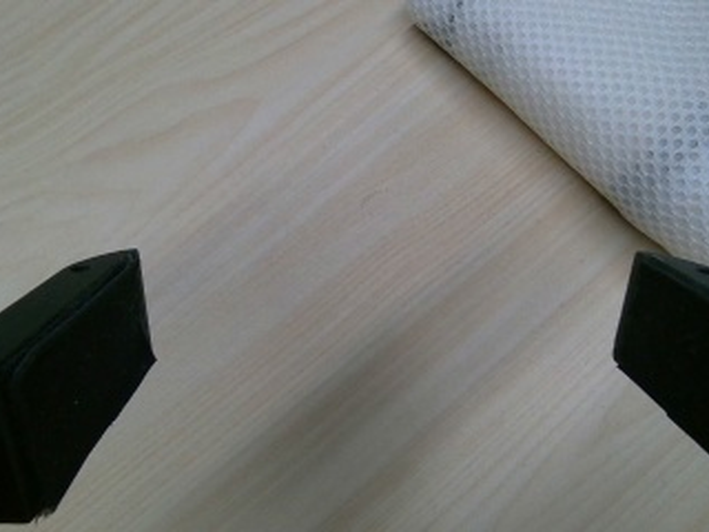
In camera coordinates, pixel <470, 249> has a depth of 7.0 inches.
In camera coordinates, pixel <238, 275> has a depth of 6.8 inches.
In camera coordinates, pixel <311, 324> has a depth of 6.7 inches.
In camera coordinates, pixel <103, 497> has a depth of 6.0 inches.
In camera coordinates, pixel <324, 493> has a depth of 6.1 inches.
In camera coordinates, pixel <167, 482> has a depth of 6.1 inches.
